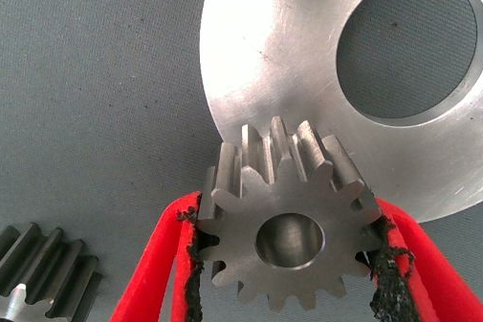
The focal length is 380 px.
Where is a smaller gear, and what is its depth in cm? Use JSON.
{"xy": [288, 234], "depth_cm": 9.0}
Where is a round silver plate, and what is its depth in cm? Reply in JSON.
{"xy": [271, 29], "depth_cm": 11.7}
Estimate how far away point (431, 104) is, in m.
0.14
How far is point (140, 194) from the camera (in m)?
0.15
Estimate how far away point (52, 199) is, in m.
0.15
